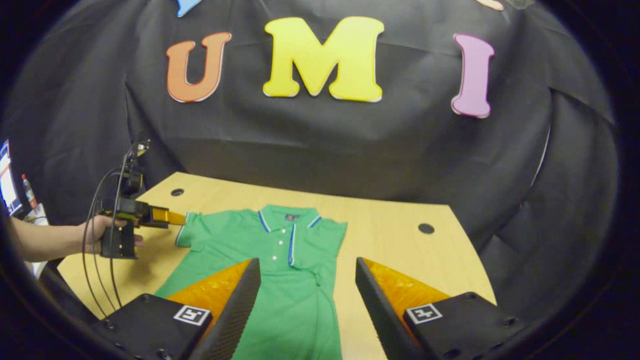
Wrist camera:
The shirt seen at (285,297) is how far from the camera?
Roughly 34.4cm.
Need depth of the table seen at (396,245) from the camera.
The table seen at (396,245) sits about 49.9cm away.
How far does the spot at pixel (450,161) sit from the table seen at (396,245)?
My estimate is 34.9cm.
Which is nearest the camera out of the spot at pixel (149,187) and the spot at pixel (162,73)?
The spot at pixel (162,73) is closest.
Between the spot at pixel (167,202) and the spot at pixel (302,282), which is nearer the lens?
The spot at pixel (302,282), by the look of it.
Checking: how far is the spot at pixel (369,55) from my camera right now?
47.2cm from the camera.
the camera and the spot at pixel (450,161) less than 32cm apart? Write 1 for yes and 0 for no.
0
